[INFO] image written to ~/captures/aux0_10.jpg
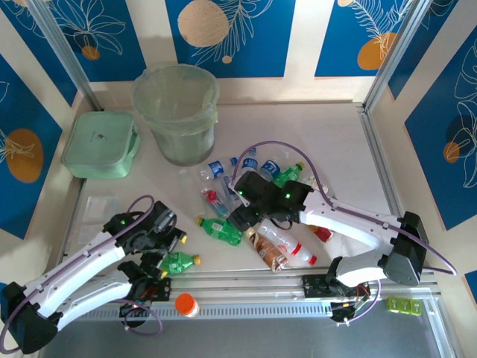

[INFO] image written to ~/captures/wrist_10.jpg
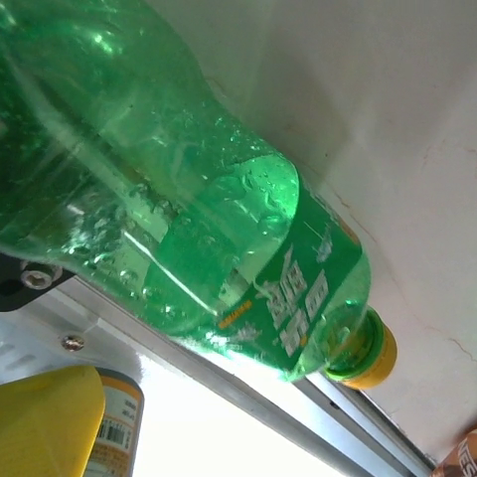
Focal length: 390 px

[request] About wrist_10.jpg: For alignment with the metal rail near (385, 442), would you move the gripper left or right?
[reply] Confirmed: right.
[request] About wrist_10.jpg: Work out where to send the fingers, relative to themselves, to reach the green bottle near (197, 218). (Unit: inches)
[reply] The fingertips need to go 0.9 inches left, 1.4 inches up and 0.6 inches forward.
